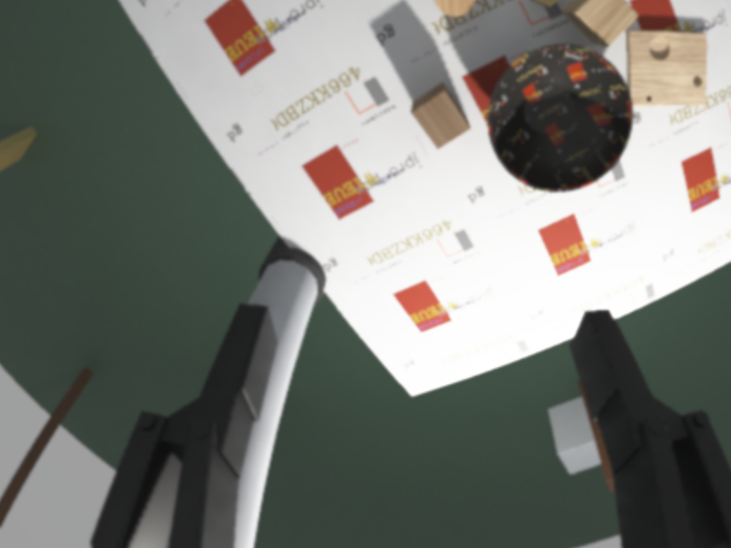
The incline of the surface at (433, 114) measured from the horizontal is 0 deg.
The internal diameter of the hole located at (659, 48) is 1.1 inches.
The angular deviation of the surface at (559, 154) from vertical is 47 deg.
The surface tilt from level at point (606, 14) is 0 deg.
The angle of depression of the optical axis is 54 deg.
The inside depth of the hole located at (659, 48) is 0.2 inches.
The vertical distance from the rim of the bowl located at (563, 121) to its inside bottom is 2.2 inches.
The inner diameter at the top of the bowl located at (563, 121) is 5.7 inches.
